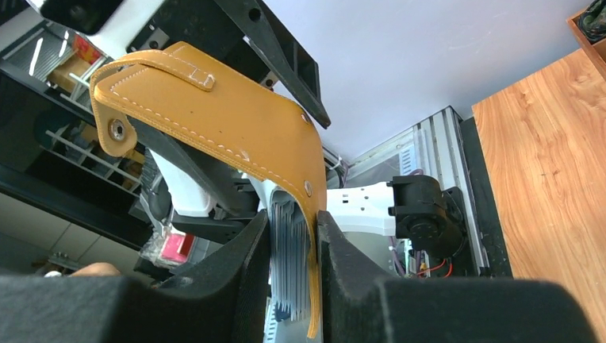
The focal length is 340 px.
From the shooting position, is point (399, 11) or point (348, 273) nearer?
point (348, 273)

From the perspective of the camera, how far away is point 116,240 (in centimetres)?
384.4

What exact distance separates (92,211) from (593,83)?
4373 mm

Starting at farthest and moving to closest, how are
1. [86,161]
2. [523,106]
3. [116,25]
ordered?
[86,161], [523,106], [116,25]

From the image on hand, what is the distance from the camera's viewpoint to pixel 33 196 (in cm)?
346.1

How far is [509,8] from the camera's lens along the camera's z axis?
545 mm

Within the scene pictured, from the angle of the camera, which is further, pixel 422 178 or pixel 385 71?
pixel 385 71

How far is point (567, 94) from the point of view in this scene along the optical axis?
51.6 cm

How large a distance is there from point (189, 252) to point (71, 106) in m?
2.135

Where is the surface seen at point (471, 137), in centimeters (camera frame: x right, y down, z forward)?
(31.9, -6.4, 63.5)

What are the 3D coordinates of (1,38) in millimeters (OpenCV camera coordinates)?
(-3083, -1362, 3542)

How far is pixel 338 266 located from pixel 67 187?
4.792 meters

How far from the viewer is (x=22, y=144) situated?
12.396 ft

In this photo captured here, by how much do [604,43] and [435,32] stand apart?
238mm

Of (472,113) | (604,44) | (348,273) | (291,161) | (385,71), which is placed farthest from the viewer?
(472,113)

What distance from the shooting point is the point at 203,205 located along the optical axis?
0.464 m

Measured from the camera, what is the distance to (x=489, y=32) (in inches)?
22.77

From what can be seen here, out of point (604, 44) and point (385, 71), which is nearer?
point (604, 44)

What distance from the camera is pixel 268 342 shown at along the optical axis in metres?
0.741

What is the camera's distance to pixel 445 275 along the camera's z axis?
50.2cm

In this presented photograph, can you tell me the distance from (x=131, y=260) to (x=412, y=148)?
4.099 meters

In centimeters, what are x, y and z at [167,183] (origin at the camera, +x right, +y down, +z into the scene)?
(-17.5, 1.5, 44.5)

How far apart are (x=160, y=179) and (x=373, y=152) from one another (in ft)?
1.571
